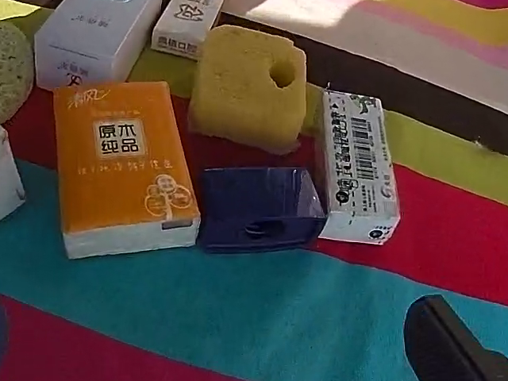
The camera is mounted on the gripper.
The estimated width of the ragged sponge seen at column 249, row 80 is five centimetres.
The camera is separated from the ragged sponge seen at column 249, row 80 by twenty-two centimetres.
